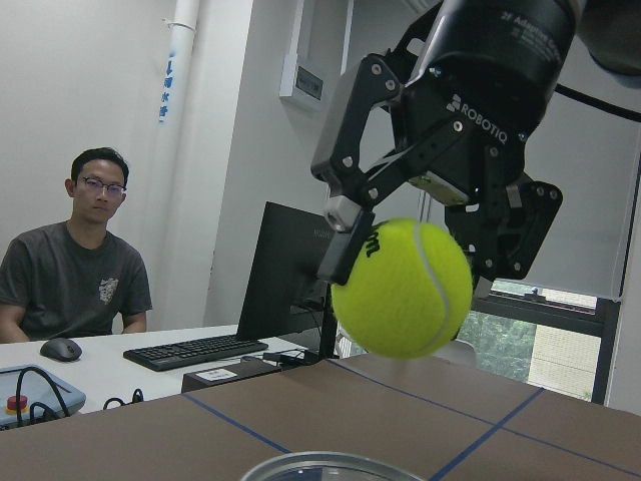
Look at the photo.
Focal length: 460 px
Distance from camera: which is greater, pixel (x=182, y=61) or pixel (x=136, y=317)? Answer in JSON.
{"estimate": "pixel (x=182, y=61)"}
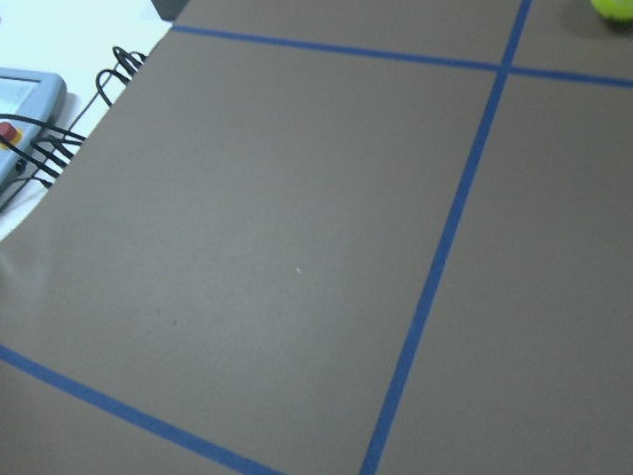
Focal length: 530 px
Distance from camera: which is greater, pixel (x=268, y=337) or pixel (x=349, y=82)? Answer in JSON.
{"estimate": "pixel (x=349, y=82)"}
